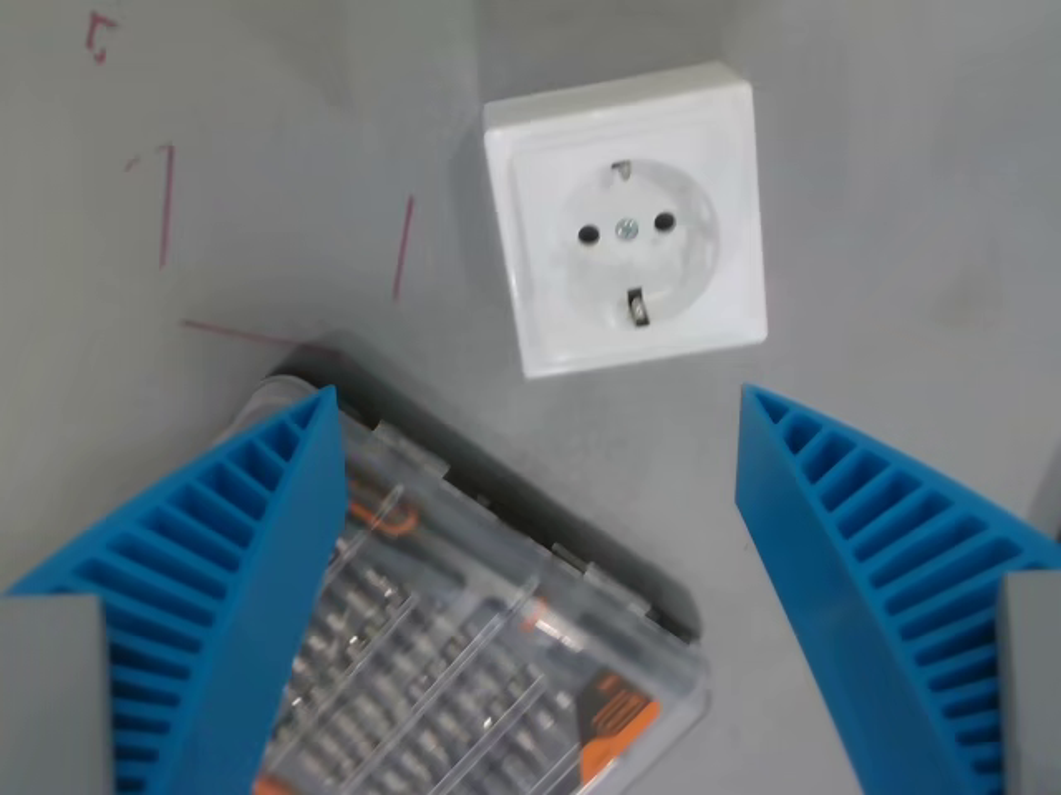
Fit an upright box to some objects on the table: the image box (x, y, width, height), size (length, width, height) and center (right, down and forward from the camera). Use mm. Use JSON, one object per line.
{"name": "white power socket", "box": [484, 63, 282, 315], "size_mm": [63, 60, 49], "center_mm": [23, -48, 258]}

